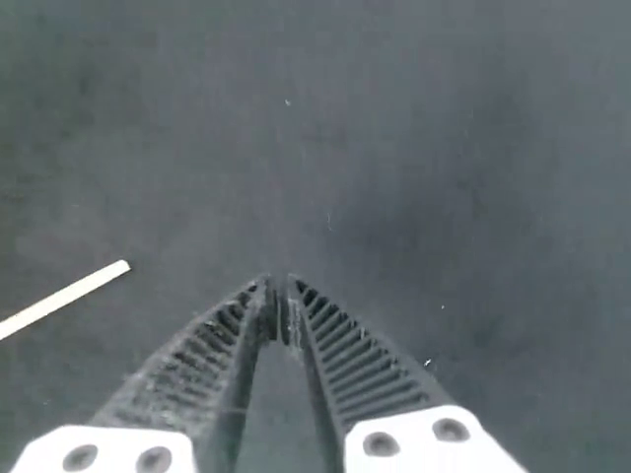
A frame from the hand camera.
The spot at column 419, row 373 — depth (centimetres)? 9.1 centimetres.
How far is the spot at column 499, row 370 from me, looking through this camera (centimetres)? 22.0 centimetres.
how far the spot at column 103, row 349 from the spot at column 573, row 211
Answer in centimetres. 24.2 centimetres.
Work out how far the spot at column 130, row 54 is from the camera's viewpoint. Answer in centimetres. 22.0 centimetres.
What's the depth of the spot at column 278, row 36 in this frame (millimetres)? 233 millimetres.
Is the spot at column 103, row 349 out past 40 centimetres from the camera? No.
